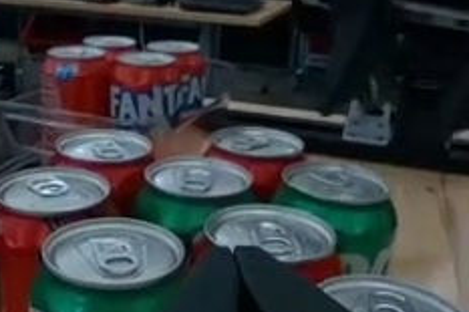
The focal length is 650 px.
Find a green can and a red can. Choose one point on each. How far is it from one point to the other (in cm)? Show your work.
Green can: at (335, 190), depth ≈ 32.0 cm
Red can: at (264, 149), depth ≈ 37.4 cm
Offset across the image ≈ 3.4 cm
Depth offset = 37.4 − 32.0 = 5.4 cm
Distance = √(offset across the image² + depth offset²) = √(3.4² + 5.4²) = 6.4 cm
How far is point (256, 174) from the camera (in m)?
0.358
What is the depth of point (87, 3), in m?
2.776
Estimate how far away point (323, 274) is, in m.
0.251
